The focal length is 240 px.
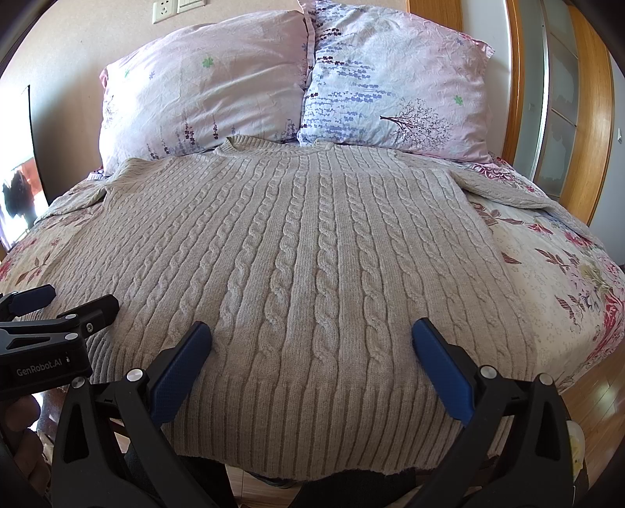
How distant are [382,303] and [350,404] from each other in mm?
54

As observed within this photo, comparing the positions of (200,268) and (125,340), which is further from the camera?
(200,268)

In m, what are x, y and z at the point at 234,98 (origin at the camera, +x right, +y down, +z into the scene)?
(-0.147, -0.292, 0.369)

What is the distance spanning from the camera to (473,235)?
0.553 ft

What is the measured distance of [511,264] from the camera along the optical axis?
0.489 ft

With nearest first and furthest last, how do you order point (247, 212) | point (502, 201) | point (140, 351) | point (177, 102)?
point (140, 351) → point (247, 212) → point (502, 201) → point (177, 102)

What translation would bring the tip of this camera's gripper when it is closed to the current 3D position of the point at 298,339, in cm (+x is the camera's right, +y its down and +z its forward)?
(-0.7, 0.3, -2.4)

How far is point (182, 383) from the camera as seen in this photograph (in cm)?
7.1

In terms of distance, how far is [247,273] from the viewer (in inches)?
5.42

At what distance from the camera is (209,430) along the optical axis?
0.234 feet

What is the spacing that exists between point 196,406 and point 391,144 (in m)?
0.462

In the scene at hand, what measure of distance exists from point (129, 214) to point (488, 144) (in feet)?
2.663

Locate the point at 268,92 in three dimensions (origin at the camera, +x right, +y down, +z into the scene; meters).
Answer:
(-0.084, -0.311, 0.383)

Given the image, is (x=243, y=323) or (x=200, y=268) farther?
(x=200, y=268)

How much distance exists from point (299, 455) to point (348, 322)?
65mm

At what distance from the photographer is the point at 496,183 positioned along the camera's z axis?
30.7cm

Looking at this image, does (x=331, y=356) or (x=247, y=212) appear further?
(x=247, y=212)

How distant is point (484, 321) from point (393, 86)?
1.384 feet

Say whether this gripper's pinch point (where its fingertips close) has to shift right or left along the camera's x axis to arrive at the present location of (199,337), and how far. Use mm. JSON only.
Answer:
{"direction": "left", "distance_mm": 50}

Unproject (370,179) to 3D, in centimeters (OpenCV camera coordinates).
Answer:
(6.3, -7.9, 24.7)

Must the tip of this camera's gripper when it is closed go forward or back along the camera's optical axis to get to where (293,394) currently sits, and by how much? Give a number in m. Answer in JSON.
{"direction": "back", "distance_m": 0.044}

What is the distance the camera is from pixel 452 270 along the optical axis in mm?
136

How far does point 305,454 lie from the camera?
0.221 ft

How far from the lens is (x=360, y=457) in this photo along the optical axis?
6.6 centimetres

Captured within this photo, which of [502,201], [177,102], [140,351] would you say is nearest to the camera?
[140,351]

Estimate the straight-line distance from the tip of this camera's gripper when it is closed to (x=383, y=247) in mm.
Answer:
66

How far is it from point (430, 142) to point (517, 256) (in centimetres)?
30.2
